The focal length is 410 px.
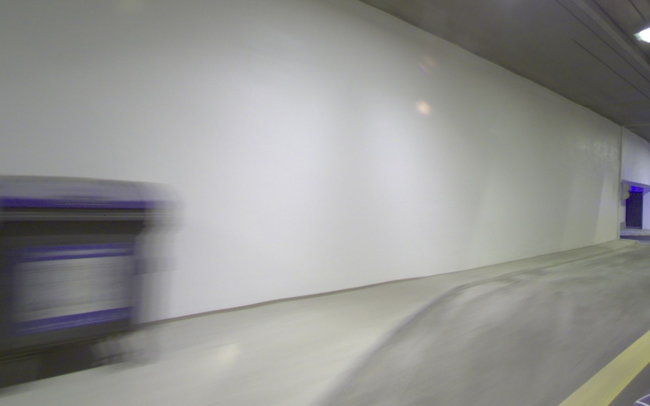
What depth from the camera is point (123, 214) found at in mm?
3130

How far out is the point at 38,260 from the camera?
283cm

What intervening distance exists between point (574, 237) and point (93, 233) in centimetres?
1315

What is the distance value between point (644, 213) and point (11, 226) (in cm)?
2937

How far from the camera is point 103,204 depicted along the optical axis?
3.06 meters

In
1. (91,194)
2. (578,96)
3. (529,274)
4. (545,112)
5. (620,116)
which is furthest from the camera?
(620,116)

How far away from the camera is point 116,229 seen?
3.11m

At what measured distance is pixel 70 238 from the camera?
2922 millimetres

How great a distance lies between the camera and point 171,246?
451 cm

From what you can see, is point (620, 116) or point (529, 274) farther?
point (620, 116)

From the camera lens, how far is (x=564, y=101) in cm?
1155

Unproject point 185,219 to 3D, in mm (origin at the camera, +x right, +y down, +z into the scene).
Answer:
(-1582, 178, 4587)

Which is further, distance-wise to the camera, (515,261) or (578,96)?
(578,96)

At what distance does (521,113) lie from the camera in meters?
9.78

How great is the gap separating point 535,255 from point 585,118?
523cm

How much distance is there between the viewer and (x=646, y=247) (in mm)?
13559

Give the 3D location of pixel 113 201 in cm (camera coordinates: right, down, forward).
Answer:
(-162, -1, 310)

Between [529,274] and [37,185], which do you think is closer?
[37,185]

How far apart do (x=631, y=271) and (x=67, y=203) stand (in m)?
10.7

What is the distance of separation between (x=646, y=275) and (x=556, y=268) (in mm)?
1619

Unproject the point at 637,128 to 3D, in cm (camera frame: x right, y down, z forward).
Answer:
(1295, -298, 1692)

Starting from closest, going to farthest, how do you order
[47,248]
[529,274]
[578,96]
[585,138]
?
[47,248] < [529,274] < [578,96] < [585,138]

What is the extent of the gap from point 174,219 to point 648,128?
19835 millimetres
